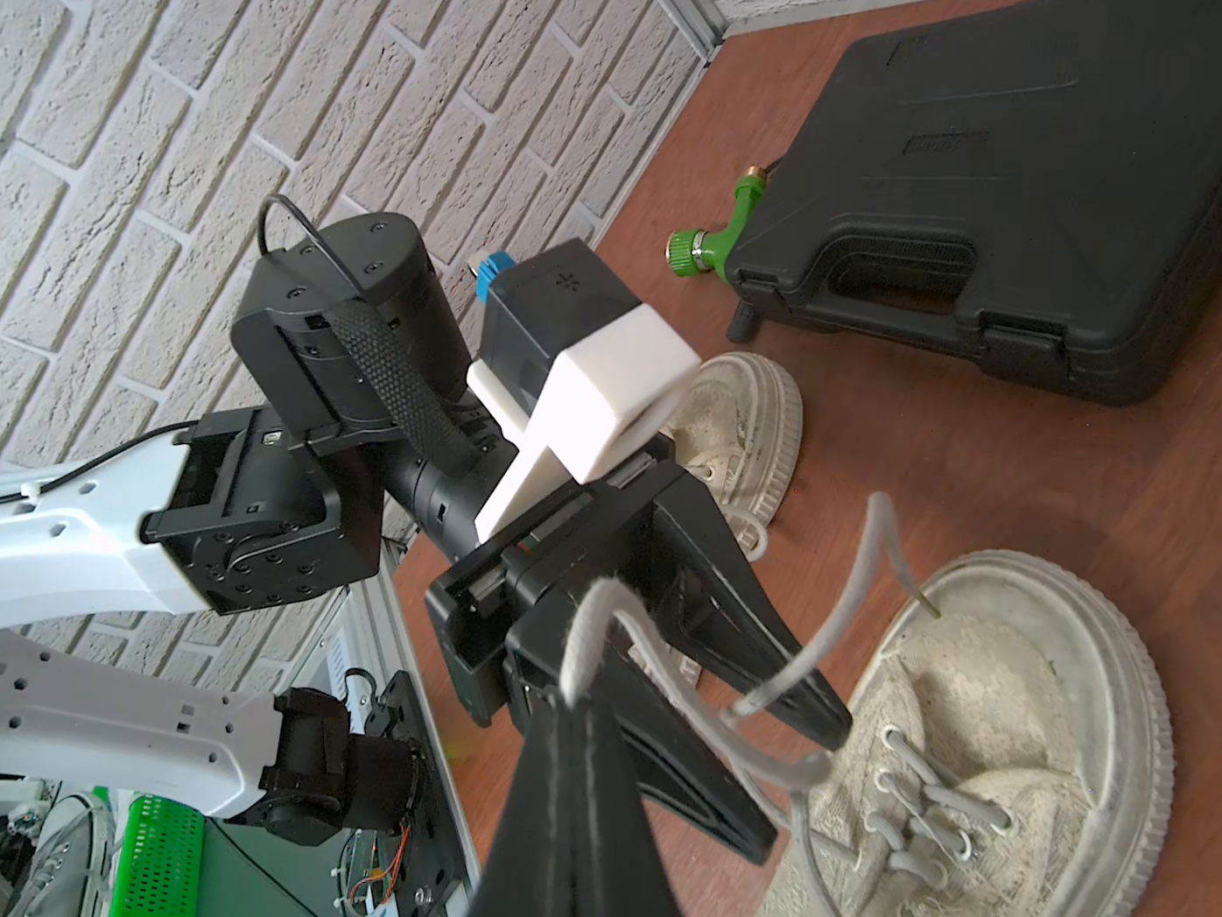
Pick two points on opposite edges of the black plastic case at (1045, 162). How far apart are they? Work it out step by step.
Physical size ≈ 20.8 cm
Edge pixels: (1011, 8), (1097, 399)
Size in pixels = √((1097 − 1011)² + (399 − 8)²) = 400 px
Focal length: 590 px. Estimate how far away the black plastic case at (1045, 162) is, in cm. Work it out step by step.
Depth = focal length × physical size ÷ size in pixels = 590 × 20.8 ÷ 400 = 30.7 cm
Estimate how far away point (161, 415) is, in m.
0.61
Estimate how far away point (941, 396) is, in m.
0.32
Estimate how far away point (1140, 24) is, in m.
0.27
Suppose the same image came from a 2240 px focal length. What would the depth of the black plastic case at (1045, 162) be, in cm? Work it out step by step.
Depth = focal length × physical size ÷ size in pixels = 2240 × 20.8 ÷ 400 = 116.5 cm
